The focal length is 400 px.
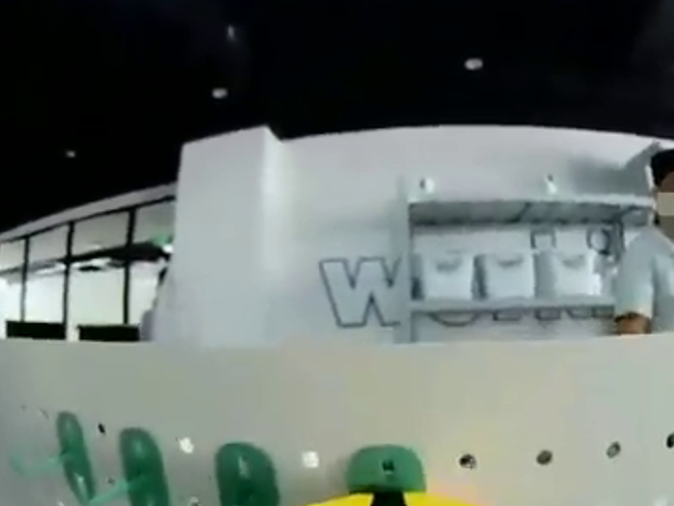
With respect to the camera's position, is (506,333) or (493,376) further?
(506,333)

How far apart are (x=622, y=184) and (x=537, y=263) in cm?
124.8

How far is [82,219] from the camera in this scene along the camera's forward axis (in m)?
3.98

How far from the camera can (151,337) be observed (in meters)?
2.44

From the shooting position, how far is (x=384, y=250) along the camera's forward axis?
265.7cm

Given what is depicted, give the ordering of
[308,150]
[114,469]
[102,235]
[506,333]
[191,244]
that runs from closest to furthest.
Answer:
[114,469] → [506,333] → [191,244] → [308,150] → [102,235]

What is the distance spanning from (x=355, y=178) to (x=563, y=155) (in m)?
1.50

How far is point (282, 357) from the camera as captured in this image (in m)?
0.13

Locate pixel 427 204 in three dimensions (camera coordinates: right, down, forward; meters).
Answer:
(0.477, -0.263, 2.095)

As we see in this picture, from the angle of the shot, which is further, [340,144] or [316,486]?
[340,144]

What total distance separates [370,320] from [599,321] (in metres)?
1.55

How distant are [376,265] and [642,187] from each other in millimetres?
1920

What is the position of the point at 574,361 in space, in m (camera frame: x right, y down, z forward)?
(0.076, 0.033, 0.108)

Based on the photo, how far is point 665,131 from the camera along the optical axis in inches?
87.91

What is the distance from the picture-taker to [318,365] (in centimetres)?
12.7

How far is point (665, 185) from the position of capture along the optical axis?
951 millimetres

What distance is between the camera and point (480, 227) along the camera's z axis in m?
2.46

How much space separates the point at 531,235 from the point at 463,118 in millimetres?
938

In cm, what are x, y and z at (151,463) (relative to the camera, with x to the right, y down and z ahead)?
(-8.0, 8.3, 13.6)

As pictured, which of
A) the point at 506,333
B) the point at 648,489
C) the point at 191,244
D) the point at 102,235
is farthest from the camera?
the point at 102,235

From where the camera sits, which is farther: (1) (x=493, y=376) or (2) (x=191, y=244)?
(2) (x=191, y=244)

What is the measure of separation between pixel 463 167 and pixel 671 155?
170.6 cm

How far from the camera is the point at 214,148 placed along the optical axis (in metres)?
2.85
